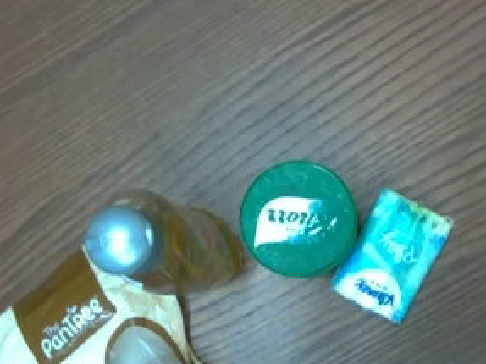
Operator: Which direction, right or left, in the image should the green-lidded jar be carried to place it onto the teal wipes packet at pixel <378, 278>?
A) right
B) left
Robot: A
Operator: If you spun the picture half a turn, which of the green-lidded jar or the teal wipes packet at pixel <378, 278> would sit higher in the frame?
A) the green-lidded jar
B) the teal wipes packet
Robot: B
Operator: If the photo were a map with north at the top, would the teal wipes packet at pixel <378, 278> be south of the green-lidded jar?
A) yes
B) no
Robot: A
Operator: If things can only be pushed leftward in the camera's view, which of the teal wipes packet at pixel <378, 278> or the green-lidded jar should be pushed to widen the gap between them?
A) the green-lidded jar
B) the teal wipes packet
Robot: A
